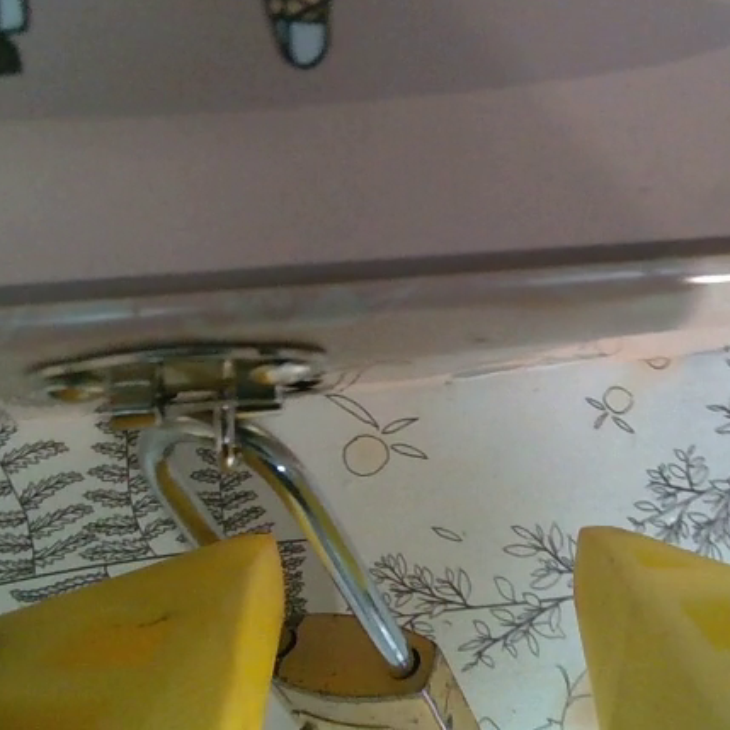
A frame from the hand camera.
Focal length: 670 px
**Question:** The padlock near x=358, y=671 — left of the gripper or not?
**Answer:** Yes

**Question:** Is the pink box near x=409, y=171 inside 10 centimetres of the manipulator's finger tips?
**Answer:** Yes

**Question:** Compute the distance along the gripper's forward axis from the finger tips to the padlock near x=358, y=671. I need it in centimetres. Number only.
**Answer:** 0.7

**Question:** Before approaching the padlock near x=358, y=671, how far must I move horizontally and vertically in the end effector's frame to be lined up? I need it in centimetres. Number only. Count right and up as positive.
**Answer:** (-1.2, -3.3)

